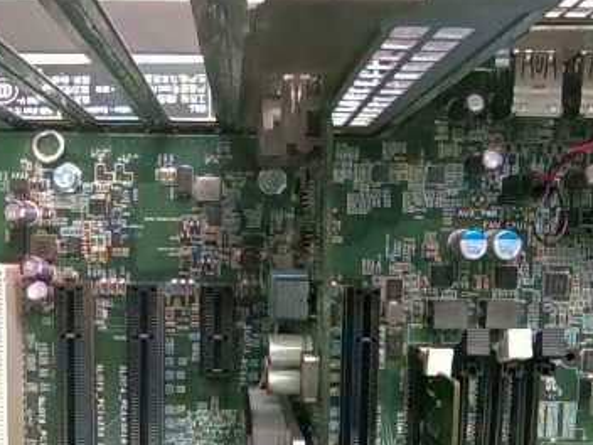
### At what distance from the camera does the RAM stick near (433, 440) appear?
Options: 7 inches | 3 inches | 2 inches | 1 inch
7 inches

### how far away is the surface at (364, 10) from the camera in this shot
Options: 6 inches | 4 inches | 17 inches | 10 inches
4 inches

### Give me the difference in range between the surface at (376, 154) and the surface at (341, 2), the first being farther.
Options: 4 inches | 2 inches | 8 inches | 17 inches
4 inches

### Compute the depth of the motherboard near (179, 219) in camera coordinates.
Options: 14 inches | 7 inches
7 inches

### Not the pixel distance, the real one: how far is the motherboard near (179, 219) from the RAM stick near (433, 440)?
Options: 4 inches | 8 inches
4 inches

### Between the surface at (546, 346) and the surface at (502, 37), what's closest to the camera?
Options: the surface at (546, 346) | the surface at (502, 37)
the surface at (502, 37)

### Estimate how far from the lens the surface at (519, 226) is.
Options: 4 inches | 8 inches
8 inches

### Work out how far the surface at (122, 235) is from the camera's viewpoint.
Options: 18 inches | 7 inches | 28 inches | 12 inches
7 inches

